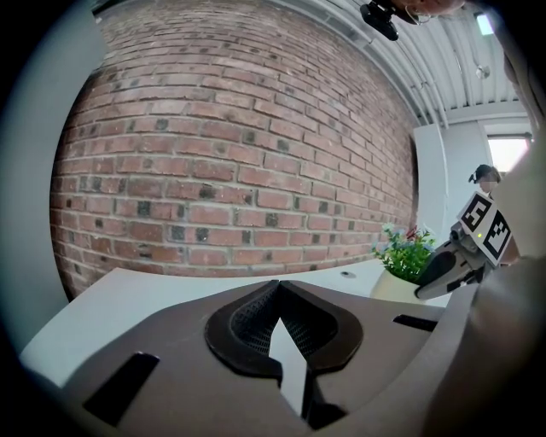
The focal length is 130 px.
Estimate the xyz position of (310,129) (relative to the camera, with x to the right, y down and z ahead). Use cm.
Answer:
(12.3, -31.3, 39.5)

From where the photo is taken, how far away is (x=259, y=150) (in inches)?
13.65

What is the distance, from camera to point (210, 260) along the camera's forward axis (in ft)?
1.08

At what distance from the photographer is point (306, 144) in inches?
15.65

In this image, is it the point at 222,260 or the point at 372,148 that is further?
the point at 372,148

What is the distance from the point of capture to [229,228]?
34.3cm

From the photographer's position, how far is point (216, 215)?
326mm

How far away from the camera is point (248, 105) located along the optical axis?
0.31 meters

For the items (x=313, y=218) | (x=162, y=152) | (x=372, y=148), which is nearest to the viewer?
(x=162, y=152)

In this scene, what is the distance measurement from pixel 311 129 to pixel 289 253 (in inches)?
17.43

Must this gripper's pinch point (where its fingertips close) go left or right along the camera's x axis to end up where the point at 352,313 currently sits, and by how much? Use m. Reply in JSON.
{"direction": "right", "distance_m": 0.030}

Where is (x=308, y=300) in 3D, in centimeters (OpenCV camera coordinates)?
(2.0, 5.0, 7.0)

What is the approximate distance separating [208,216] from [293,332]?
321 mm

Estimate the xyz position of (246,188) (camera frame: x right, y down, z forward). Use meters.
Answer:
(-0.078, -0.083, 0.348)

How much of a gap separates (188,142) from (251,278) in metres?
0.41

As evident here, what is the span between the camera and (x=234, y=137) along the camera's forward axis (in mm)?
316

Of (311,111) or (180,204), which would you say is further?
(311,111)

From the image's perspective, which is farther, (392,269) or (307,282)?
(307,282)

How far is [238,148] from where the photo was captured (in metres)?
0.33

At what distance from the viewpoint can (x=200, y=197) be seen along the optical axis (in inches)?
12.04

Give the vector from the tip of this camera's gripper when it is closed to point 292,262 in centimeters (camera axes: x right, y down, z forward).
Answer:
(5.0, 9.8, 31.7)

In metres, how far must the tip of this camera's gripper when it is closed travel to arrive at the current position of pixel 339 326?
0.07

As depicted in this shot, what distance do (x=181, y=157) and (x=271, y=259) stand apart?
0.39m

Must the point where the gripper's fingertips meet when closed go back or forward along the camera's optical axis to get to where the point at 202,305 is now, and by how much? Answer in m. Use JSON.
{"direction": "back", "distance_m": 0.051}

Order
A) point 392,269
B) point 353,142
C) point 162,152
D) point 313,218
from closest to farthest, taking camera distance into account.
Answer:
point 392,269 → point 162,152 → point 313,218 → point 353,142

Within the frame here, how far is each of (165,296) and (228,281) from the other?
158 millimetres

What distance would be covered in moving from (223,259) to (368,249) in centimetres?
69.9
